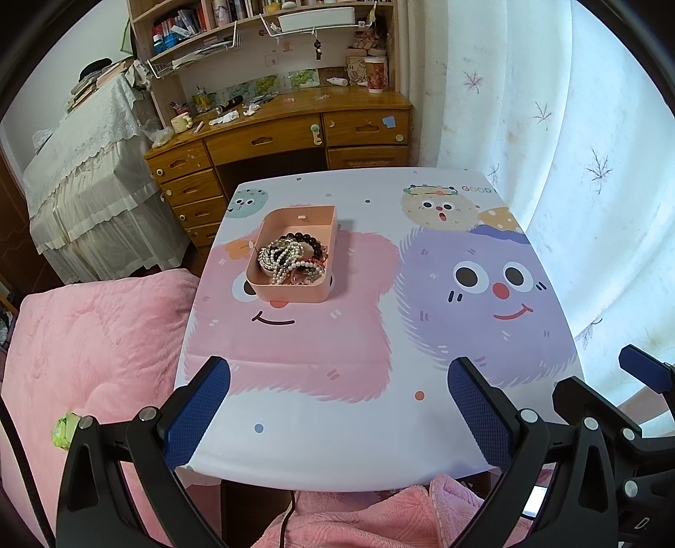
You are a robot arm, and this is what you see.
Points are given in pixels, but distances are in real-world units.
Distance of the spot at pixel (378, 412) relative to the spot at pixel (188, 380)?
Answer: About 0.286 m
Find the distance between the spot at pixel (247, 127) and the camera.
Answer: About 0.832 m
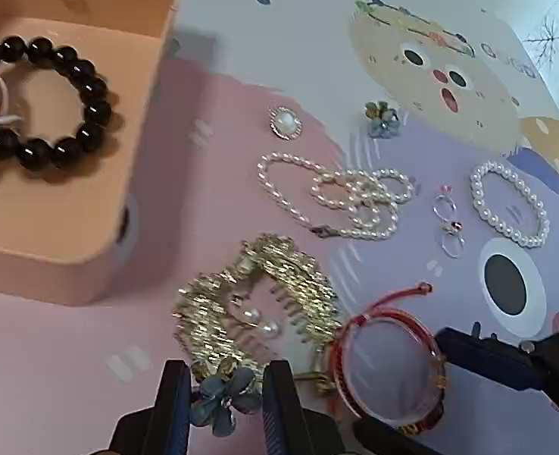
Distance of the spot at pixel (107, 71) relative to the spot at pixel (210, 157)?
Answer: About 0.078 m
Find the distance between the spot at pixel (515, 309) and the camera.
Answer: About 0.264 m
